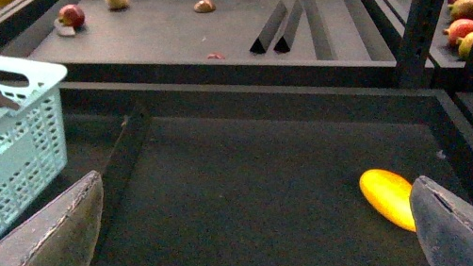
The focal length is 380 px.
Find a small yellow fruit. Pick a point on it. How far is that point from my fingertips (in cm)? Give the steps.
Where the fingertips would meet: pixel (254, 188), depth: about 10.0 cm
Small yellow fruit: pixel (385, 189), depth: about 58.3 cm
Ahead = object depth - fingertip depth = 58.3 - 10.0 = 48.3 cm
Right of the fingertips: about 24.3 cm
Down from the fingertips: about 11.1 cm
Distance = sqrt(ahead^2 + right^2 + down^2) = sqrt(48.3^2 + 24.3^2 + 11.1^2) = 55.2 cm
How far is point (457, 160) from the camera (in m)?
0.655
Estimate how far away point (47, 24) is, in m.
1.274
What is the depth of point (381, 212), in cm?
58.1
